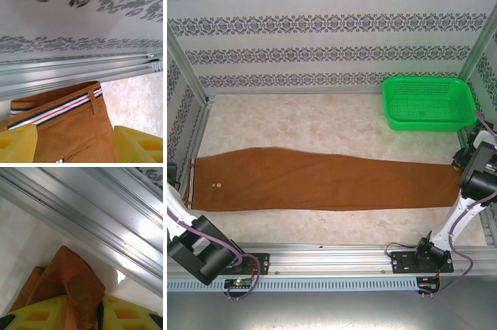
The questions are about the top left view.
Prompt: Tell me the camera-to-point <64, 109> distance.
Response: about 23.0 cm

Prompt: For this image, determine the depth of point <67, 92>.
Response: about 26.3 cm

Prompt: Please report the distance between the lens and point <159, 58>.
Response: about 53.7 cm

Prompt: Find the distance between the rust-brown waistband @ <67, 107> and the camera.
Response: about 23.2 cm

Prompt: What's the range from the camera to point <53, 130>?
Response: about 22.3 cm

